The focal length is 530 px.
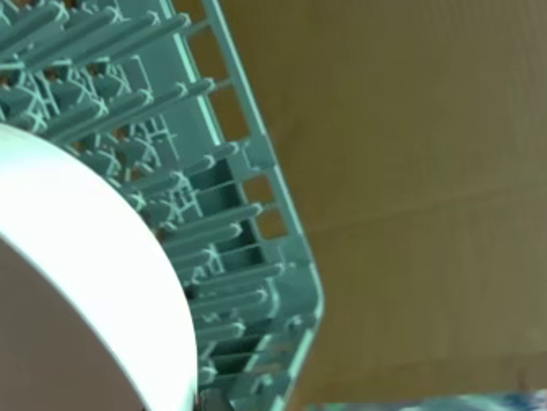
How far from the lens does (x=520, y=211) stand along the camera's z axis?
0.50 metres

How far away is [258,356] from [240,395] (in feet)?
0.14

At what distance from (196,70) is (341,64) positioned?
0.434 ft

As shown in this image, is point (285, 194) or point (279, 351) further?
point (285, 194)

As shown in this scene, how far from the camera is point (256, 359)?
0.37 metres

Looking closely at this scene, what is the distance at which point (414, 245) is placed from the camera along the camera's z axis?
52.8cm

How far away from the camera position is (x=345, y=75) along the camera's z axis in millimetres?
490

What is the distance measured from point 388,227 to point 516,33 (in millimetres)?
191

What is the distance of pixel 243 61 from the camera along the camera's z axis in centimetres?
50.4

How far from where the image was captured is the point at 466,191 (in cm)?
50.1

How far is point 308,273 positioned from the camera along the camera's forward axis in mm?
460

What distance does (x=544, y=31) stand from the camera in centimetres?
44.8

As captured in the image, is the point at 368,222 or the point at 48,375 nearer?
the point at 48,375

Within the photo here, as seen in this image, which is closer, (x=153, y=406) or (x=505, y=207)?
(x=153, y=406)

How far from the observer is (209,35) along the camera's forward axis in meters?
0.44

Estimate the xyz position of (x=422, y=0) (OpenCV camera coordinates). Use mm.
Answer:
(118, -165, 457)

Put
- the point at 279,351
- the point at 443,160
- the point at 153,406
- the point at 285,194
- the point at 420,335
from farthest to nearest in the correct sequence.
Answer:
the point at 420,335 > the point at 443,160 > the point at 285,194 > the point at 279,351 > the point at 153,406

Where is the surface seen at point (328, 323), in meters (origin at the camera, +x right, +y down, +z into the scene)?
(0.056, 0.126, 0.577)

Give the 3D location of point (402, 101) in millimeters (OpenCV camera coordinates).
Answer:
(110, -89, 487)

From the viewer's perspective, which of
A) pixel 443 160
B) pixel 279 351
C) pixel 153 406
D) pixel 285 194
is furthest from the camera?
pixel 443 160

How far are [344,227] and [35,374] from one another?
430 millimetres

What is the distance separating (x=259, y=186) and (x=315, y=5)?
0.538 ft
